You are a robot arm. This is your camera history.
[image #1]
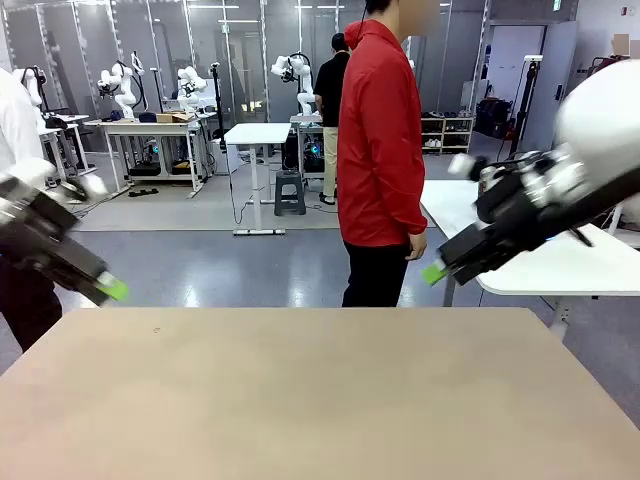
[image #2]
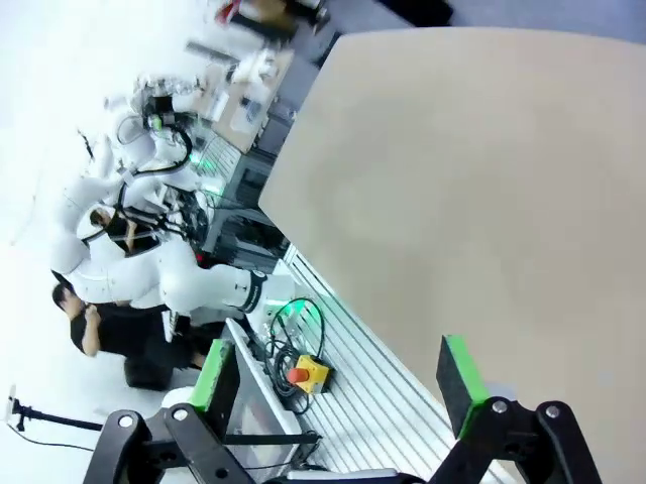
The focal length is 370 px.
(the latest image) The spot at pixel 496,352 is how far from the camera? 0.419 meters, roughly.
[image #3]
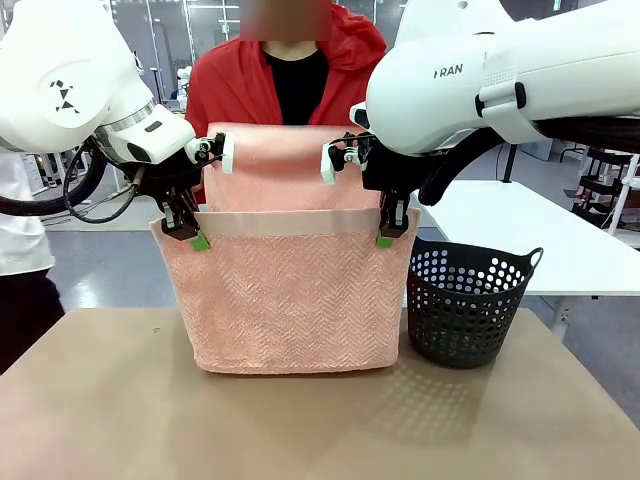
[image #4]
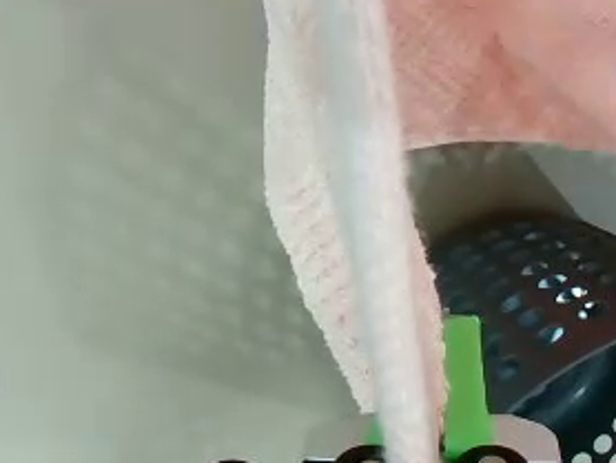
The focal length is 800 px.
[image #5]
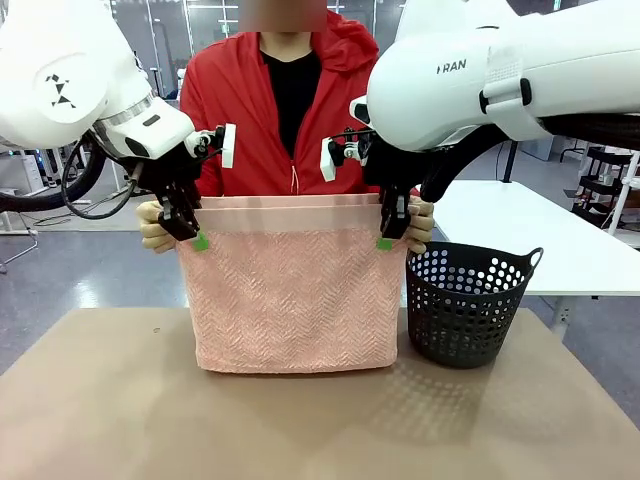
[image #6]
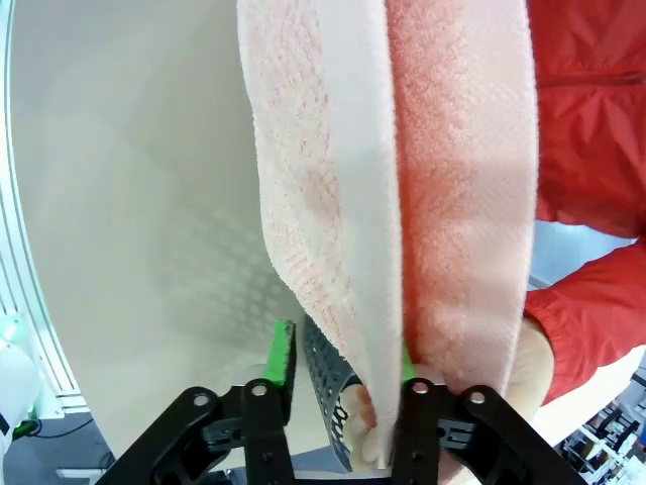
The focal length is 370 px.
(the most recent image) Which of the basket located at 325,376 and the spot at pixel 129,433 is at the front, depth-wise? Pretty sure it's the basket located at 325,376.
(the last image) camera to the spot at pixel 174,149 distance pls About 0.394 meters from the camera.
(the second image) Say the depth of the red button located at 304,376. Estimated at 0.840 meters.
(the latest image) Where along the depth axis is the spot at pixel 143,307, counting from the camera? Depth: 0.435 meters.
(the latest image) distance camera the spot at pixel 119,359 Its depth is about 0.442 meters.
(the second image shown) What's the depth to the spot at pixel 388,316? 0.587 meters.
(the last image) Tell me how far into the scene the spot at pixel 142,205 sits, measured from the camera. Roughly 0.400 meters from the viewpoint.
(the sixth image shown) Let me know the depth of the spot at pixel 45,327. Roughly 0.514 meters.
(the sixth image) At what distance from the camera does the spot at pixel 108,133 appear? Estimated at 0.362 meters.
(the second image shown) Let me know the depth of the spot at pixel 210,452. It's 0.085 meters away.
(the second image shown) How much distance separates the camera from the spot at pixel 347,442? 0.774 meters from the camera.
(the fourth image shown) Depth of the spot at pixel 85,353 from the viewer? Its depth is about 0.481 meters.
